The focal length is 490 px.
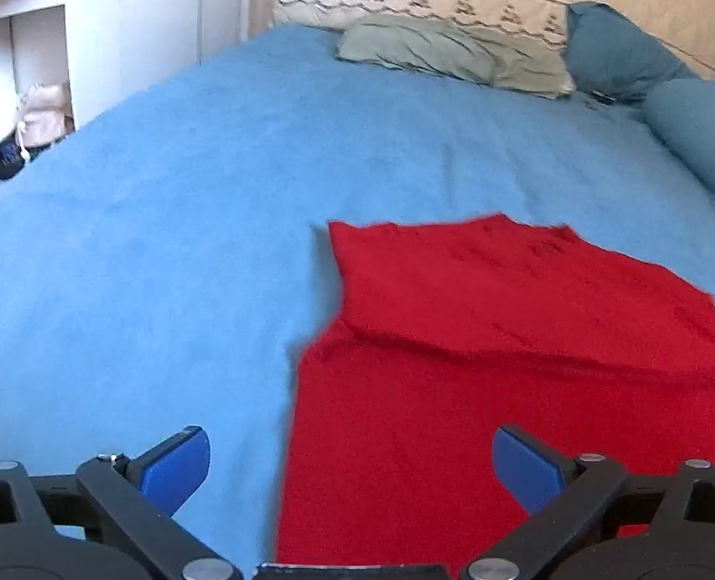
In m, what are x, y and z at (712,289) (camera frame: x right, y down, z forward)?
(0.451, -0.008, 0.495)

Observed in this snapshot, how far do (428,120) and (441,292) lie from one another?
0.520 metres

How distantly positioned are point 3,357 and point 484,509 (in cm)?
35.4

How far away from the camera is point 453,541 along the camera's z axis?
237 mm

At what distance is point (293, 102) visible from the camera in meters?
0.829

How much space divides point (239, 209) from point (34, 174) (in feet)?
0.932

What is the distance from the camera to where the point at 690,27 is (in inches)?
48.65

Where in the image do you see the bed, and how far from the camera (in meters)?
[97, 261], 0.394 meters

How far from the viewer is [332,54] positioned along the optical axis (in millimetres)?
1242

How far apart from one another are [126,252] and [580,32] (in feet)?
5.035

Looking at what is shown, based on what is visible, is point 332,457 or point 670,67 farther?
point 670,67

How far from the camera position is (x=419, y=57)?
3.855 ft

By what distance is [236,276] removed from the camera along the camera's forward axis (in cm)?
40.6

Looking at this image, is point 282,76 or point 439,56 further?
point 439,56

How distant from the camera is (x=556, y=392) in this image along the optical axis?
1.099 feet

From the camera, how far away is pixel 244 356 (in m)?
0.334

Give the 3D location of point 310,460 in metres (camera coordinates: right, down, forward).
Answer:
(-0.028, 0.100, 0.272)

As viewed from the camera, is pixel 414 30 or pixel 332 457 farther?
pixel 414 30
